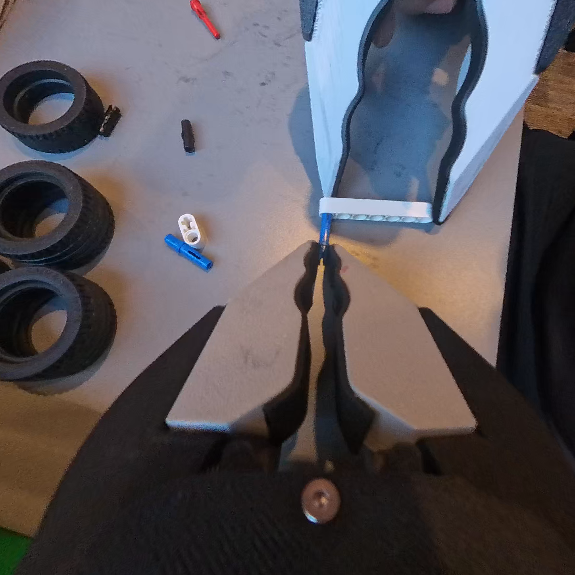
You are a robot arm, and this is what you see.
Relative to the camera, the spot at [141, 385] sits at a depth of 77 mm.
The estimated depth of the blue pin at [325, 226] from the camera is 150 mm.
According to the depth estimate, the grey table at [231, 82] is 175 mm from the camera.
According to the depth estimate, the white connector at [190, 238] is 153 mm from the camera.
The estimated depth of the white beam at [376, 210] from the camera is 146 mm.
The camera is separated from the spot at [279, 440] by 77 mm.
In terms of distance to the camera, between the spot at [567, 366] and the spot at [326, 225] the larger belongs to the spot at [567, 366].
